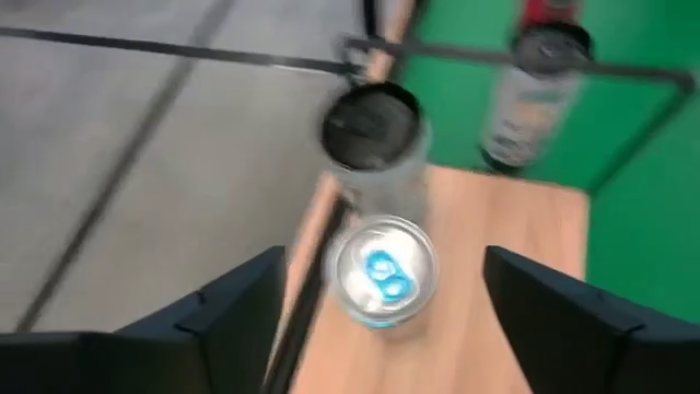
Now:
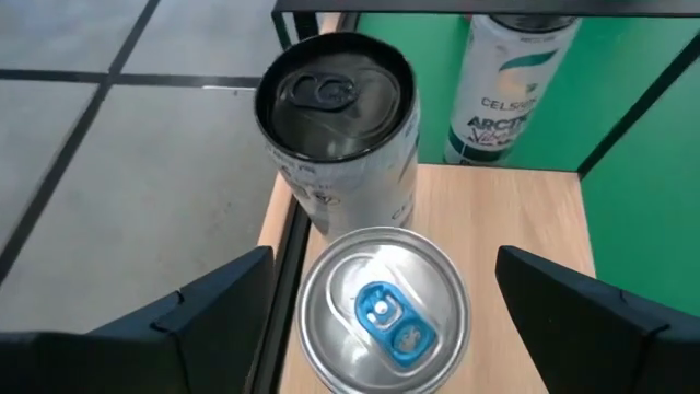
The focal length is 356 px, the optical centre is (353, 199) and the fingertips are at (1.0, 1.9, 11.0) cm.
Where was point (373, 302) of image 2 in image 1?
[377, 262]
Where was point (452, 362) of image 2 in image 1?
[423, 306]
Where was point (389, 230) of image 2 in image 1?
[397, 219]
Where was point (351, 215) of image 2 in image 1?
[375, 205]
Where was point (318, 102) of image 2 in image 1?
[359, 129]
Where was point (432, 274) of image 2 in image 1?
[418, 251]
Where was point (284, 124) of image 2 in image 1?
[335, 141]
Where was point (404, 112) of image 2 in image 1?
[411, 143]
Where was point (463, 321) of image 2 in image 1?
[433, 283]
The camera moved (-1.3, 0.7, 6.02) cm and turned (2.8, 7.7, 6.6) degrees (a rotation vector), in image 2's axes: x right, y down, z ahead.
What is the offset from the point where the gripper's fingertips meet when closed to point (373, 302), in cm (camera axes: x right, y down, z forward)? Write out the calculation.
Same point in image 1: (377, 262)
Lens distortion: small
With the camera's turn undone = (377, 262) rotated by (-2.8, -7.7, -6.6) degrees = (337, 280)
Disparity in x = 337 - 373 = -36 px
Pixels from centre = 337 - 353 = -16 px
Depth = (focal length * move right - pixels from centre * move ahead) / disparity = (356 * (-1.3) - (-16) * 6.02) / (-36) = (-462.8 - (-96.32)) / (-36) = -366.48 / (-36) = 10.2 cm
Right of the camera = (x - centre x) * depth / focal length = (373 - 353) * 10.2 / 356 = 0.6 cm
Down from the camera = (y - centre y) * depth / focal length = (302 - 199) * 10.2 / 356 = 3.0 cm
From the fingertips = (right, down, depth) - fingertips = (0.6, 3.0, 10.2) - (1.0, 1.9, 11.0) = (-0.4, 1.1, -0.8) cm
If I closed now, would that point be between the fingertips? yes
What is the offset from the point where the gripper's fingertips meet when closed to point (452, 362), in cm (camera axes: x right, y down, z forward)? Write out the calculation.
Same point in image 1: (423, 306)
Lens distortion: small
With the camera's turn undone = (423, 306) rotated by (-2.8, -7.7, -6.6) degrees = (388, 317)
Disparity in x = 388 - 452 = -64 px
Pixels from centre = 388 - 353 = 35 px
Depth = (focal length * move right - pixels from centre * move ahead) / disparity = (356 * (-1.3) - 35 * 6.02) / (-64) = (-462.8 - 210.7) / (-64) = -673.5 / (-64) = 10.5 cm
Right of the camera = (x - centre x) * depth / focal length = (452 - 353) * 10.5 / 356 = 2.9 cm
Down from the camera = (y - centre y) * depth / focal length = (362 - 199) * 10.5 / 356 = 4.8 cm
From the fingertips = (right, down, depth) - fingertips = (2.9, 4.8, 10.5) - (1.0, 1.9, 11.0) = (1.9, 2.9, -0.5) cm
If I closed now, would that point be between the fingertips? no
